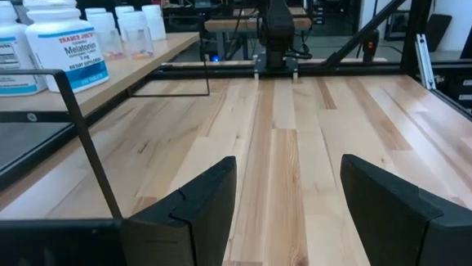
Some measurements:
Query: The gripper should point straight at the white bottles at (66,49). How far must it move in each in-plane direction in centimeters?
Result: 19.7 left / 3.5 up
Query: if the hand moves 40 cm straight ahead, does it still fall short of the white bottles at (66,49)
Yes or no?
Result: No
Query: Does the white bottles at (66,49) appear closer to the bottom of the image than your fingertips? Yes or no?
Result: No
